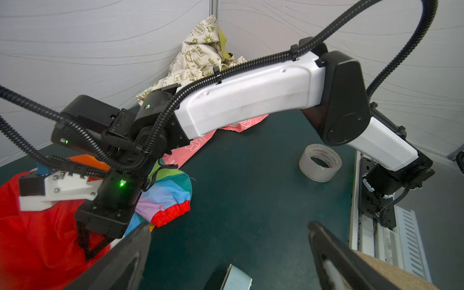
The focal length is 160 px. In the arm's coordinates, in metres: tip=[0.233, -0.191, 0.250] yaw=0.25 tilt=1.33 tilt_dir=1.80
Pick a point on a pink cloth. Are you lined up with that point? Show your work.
Pink cloth: pixel (182, 153)
Spot straight below the gripper: below the image
Offset right in the image ~ -0.105 m
Offset up in the image ~ 0.272 m
Image right, in the arm's axes = (cos(yaw), sin(yaw)) = (cos(0.25), sin(0.25)) = (0.969, 0.247)
Image up, in the arm's axes = (-sin(yaw), cos(yaw)) = (-0.247, 0.969)
Move = offset right * image right + offset up * image up = -0.105 * (0.969, 0.247) + 0.272 * (-0.247, 0.969) = (-0.169, 0.238) m
Target = tip + move = (0.233, -0.191) + (-0.169, 0.238) = (0.064, 0.047) m
Distance to move = sqrt((-0.169)**2 + 0.238**2) = 0.292 m
Lined up (within 0.02 m)? 0.292 >= 0.02, so no
